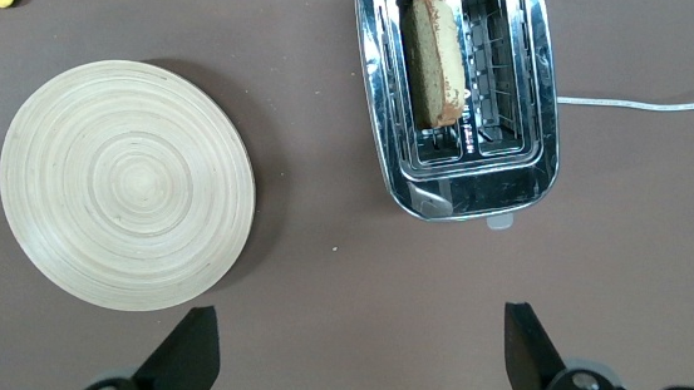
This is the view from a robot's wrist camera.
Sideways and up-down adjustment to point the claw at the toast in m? 0.044m to the right / 0.094m up
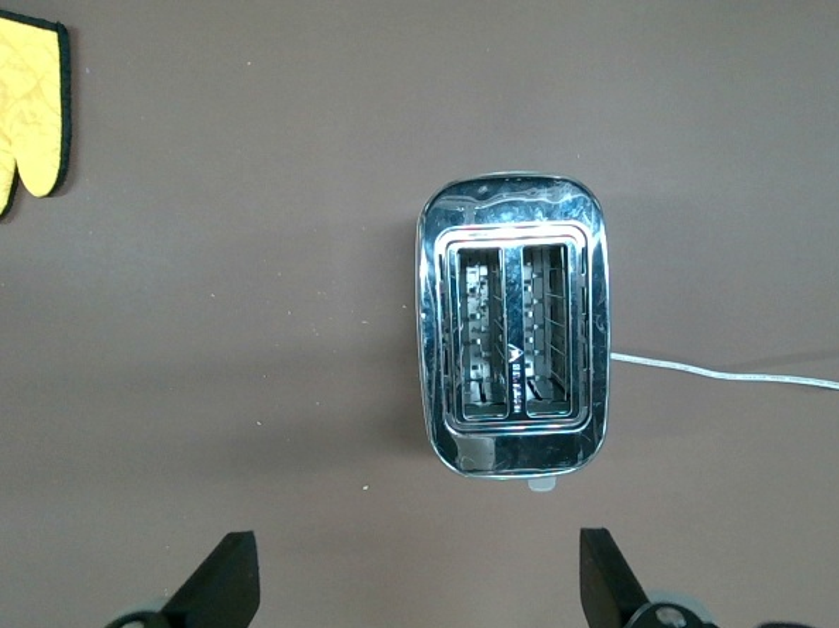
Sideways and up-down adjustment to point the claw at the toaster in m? 0.060m to the right / 0.028m up
